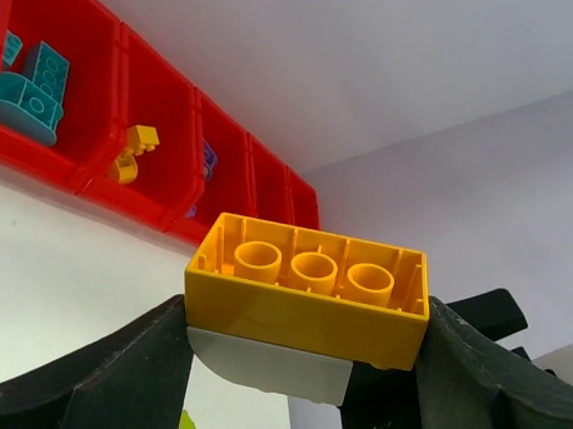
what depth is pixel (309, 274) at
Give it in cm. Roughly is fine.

13cm

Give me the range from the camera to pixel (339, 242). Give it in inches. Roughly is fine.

5in

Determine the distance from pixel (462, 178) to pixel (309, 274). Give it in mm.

744mm

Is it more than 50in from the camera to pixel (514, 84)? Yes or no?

no

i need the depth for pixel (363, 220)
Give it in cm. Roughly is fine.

87cm

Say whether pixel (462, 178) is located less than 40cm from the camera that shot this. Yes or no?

no

